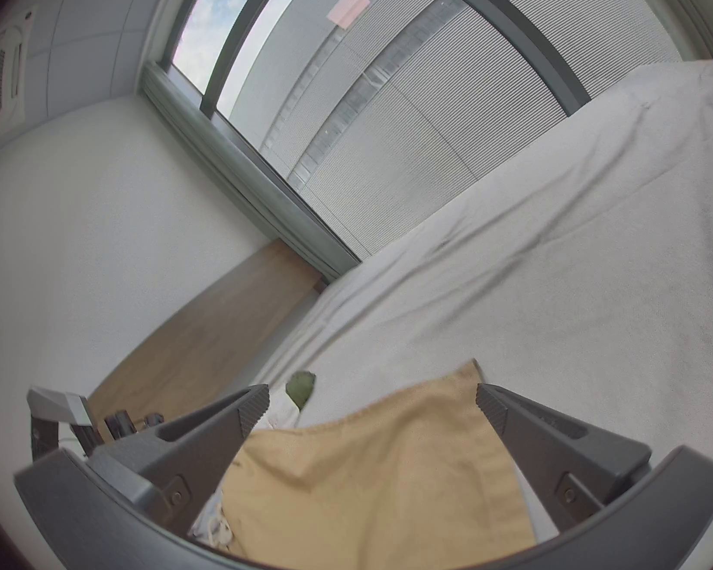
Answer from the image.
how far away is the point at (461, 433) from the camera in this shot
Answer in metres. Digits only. 0.150
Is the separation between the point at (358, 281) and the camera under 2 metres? yes
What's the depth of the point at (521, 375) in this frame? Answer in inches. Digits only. 5.9
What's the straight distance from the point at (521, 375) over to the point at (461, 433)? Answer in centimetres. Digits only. 6.9
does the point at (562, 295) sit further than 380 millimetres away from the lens no
